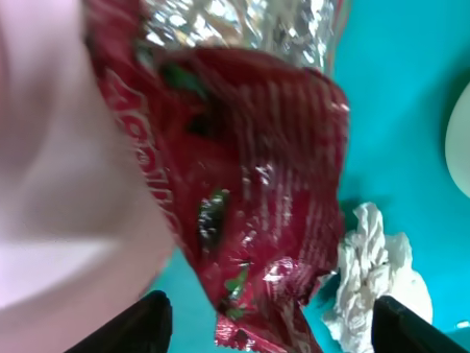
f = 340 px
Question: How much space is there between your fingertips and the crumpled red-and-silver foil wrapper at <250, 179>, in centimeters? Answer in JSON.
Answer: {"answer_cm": 4.2}

